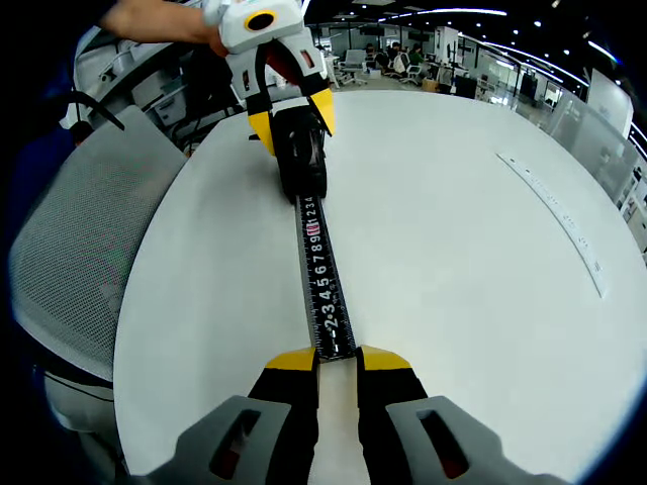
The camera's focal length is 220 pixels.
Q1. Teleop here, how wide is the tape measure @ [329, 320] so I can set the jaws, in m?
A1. 0.024 meters

